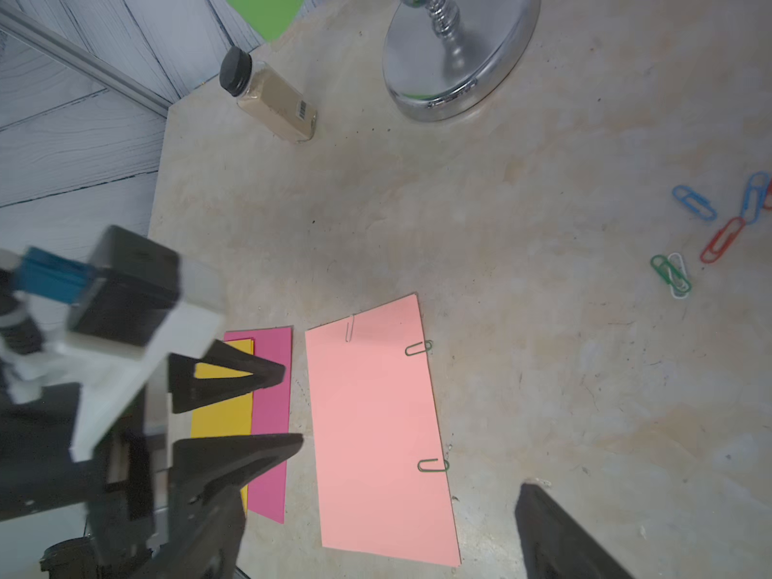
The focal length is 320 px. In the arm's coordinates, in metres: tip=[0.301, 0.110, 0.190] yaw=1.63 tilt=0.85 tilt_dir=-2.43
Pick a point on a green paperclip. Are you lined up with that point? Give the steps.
Green paperclip: at (666, 270)
Spot straight below the gripper: (521, 421)
Offset right in the image ≈ 0.092 m
Offset up in the image ≈ 0.093 m
Image right, in the arm's axes = (cos(yaw), sin(yaw)) = (cos(1.63), sin(1.63)) = (-0.059, 0.998)
Image up, in the arm's axes = (-sin(yaw), cos(yaw)) = (-0.998, -0.059)
Move = offset right × image right + offset up × image up = 0.092 × (-0.059, 0.998) + 0.093 × (-0.998, -0.059) = (-0.098, 0.086) m
Goal = tip + move = (0.301, 0.110) + (-0.098, 0.086) = (0.203, 0.196) m
Distance to move = √((-0.098)² + 0.086²) = 0.130 m
Lined up (within 0.02 m)? 0.130 ≥ 0.02, so no
